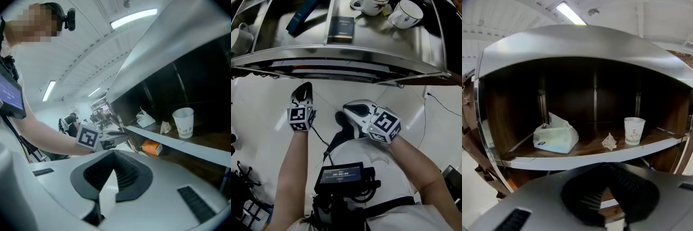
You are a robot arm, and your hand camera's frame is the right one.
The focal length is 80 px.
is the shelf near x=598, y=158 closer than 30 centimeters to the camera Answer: yes
